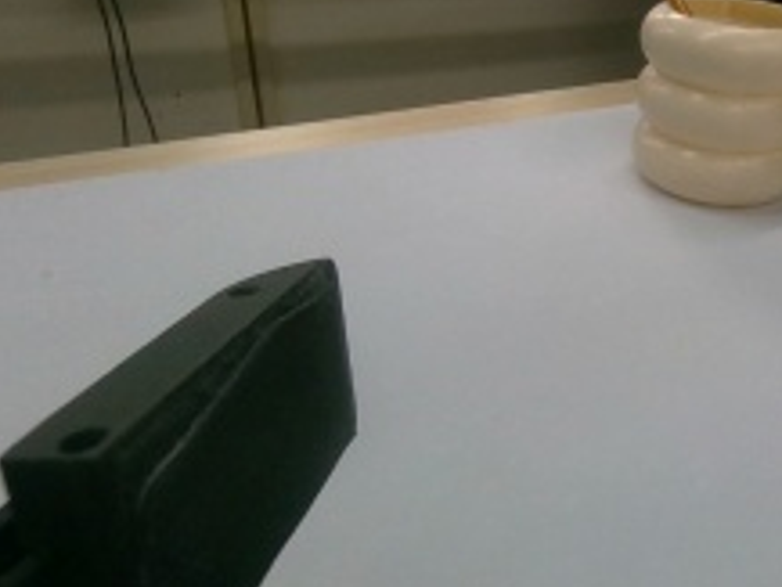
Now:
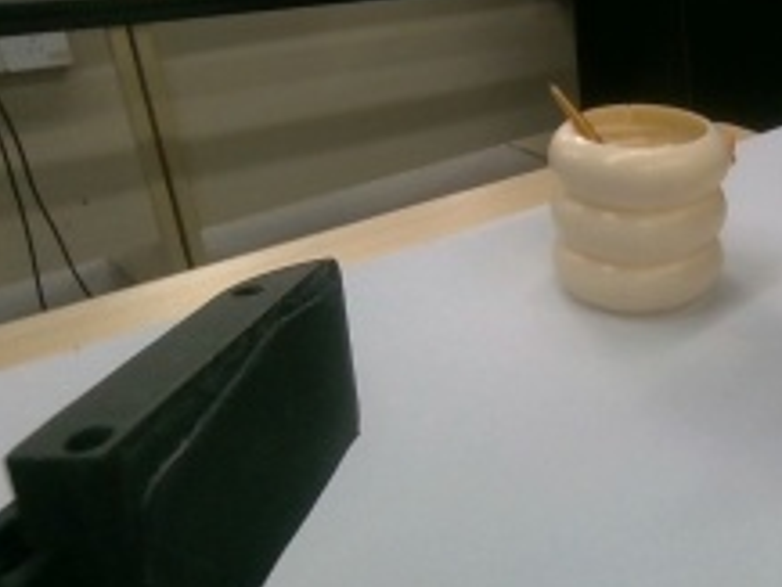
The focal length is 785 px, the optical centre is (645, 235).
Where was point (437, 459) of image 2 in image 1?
[500, 303]
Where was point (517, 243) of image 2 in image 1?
[594, 134]
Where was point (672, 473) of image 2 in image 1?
[738, 346]
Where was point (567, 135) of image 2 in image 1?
[662, 13]
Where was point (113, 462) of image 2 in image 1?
on the gripper
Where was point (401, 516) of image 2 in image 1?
[460, 347]
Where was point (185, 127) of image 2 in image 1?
[277, 34]
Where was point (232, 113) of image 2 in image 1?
[322, 25]
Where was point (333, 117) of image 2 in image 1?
[417, 40]
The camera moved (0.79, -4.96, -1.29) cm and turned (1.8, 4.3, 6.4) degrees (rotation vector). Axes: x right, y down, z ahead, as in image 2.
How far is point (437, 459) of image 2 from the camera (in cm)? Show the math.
In image 1: (500, 303)
Lens distortion: small
With the camera's turn undone = (500, 303) rotated by (-1.8, -4.3, -6.4) degrees = (448, 349)
Parallax in y = 349 − 459 = -110 px
Pixels from centre = 349 − 235 = 114 px
Depth = (focal length × move down − pixels from centre × move ahead) / parallax = (785 × (-4.96) − 114 × (-1.29)) / (-110) = (-3893.6 − (-147.06)) / (-110) = -3746.54 / (-110) = 34.1 cm
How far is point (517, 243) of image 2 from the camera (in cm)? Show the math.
In image 1: (594, 134)
Lens distortion: small
With the camera's turn undone = (594, 134) rotated by (-1.8, -4.3, -6.4) degrees = (525, 168)
Parallax in y = 168 − 243 = -75 px
Pixels from centre = 168 − 235 = -67 px
Depth = (focal length × move down − pixels from centre × move ahead) / parallax = (785 × (-4.96) − (-67) × (-1.29)) / (-75) = (-3893.6 − 86.43) / (-75) = -3980.03 / (-75) = 53.1 cm
